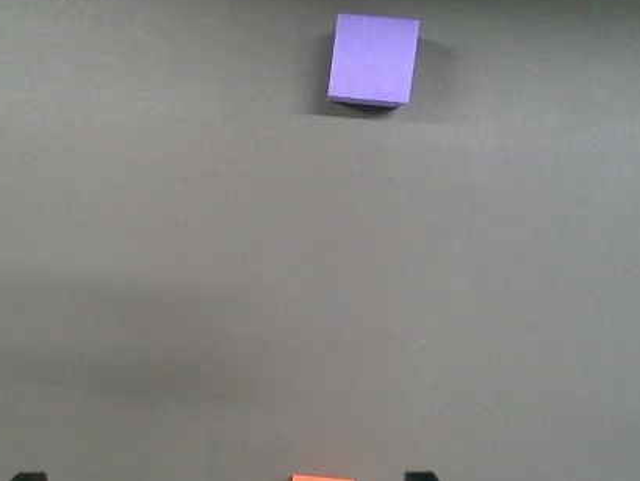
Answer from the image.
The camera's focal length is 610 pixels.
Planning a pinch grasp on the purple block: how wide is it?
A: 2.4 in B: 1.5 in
A
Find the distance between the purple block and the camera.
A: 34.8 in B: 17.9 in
B
